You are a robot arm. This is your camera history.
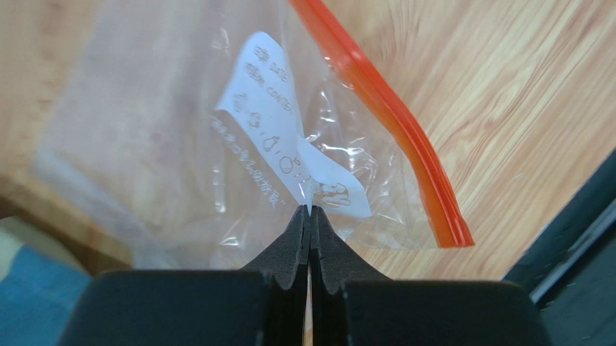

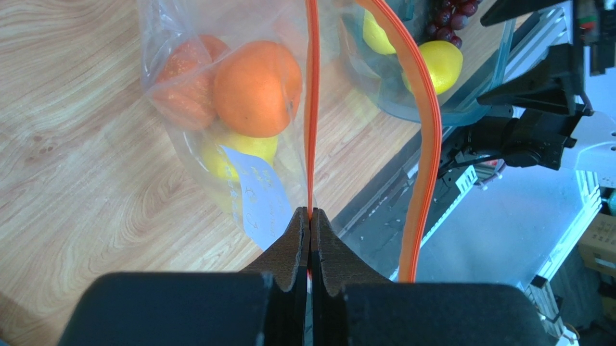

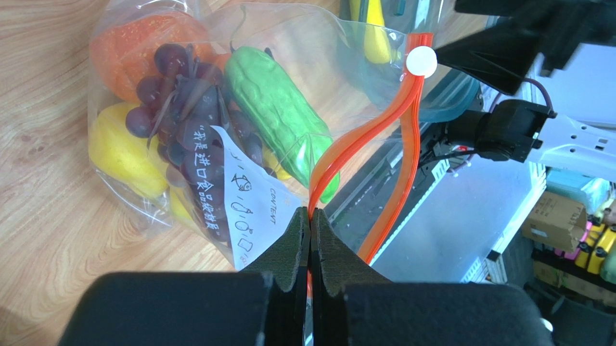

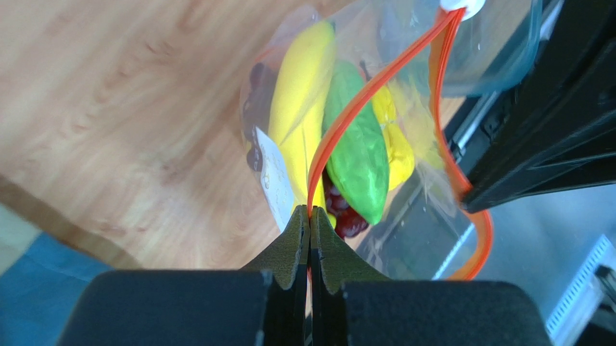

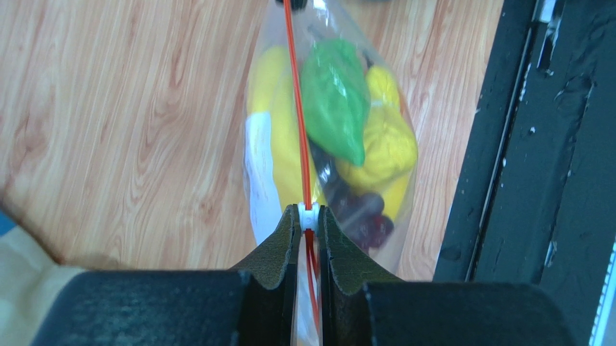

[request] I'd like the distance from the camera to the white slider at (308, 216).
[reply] 5.1 in
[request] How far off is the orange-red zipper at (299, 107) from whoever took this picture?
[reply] 6.5 in
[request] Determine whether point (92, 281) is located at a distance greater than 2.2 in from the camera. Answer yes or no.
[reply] no
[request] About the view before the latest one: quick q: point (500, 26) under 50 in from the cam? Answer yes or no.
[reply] yes
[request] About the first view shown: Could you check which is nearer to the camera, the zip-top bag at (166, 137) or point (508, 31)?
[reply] point (508, 31)
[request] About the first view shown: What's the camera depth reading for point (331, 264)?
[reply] 3.2 in
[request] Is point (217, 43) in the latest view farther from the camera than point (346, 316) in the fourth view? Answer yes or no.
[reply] yes
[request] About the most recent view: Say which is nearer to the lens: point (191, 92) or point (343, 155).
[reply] point (343, 155)
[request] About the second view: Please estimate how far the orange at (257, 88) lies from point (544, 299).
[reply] 34.1 in
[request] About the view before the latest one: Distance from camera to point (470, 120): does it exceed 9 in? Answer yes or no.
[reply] yes
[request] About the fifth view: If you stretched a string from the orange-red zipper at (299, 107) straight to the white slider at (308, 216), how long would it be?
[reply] 2.5 in
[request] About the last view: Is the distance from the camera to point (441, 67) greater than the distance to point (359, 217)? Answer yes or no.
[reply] yes
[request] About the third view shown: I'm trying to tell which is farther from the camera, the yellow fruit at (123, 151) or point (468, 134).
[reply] point (468, 134)
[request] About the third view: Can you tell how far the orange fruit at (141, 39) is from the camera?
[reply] 8.6 in
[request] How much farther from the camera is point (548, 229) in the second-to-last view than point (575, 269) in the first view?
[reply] 15.6 in
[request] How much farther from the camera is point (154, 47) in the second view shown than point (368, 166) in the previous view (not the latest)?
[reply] 2.4 in
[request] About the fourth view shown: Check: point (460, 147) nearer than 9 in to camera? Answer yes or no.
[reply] no
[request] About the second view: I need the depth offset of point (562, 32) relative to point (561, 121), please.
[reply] 8.2 in
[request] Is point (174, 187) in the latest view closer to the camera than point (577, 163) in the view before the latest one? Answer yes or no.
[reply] no
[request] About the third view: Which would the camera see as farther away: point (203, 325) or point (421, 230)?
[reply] point (421, 230)
